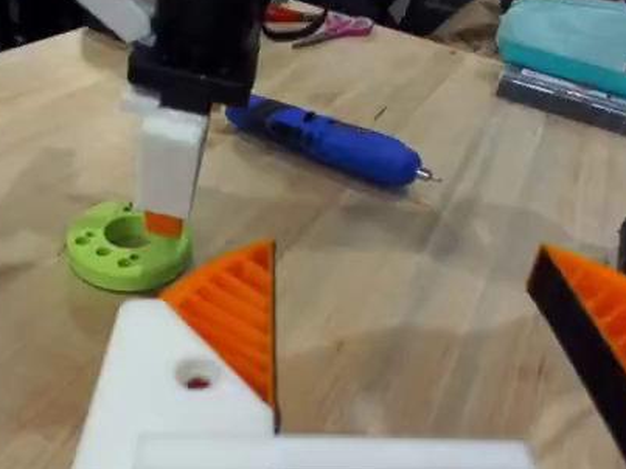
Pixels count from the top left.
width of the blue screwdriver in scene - 0.041 meters.
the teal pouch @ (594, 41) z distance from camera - 0.736 meters.
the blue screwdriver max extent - 0.228 meters.
